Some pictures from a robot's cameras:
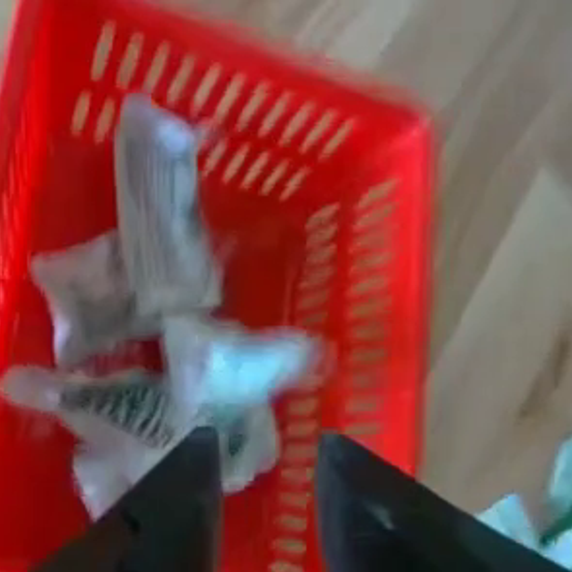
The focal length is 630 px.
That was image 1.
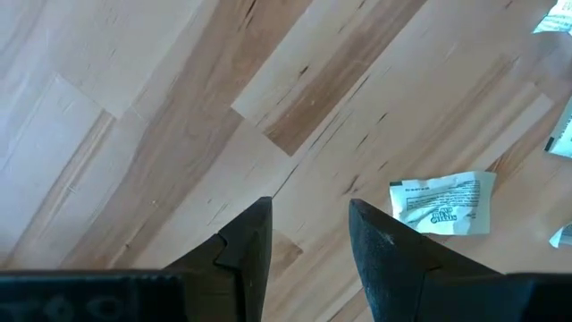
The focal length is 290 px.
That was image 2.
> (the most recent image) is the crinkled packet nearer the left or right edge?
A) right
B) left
A
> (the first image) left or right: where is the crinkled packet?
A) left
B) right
A
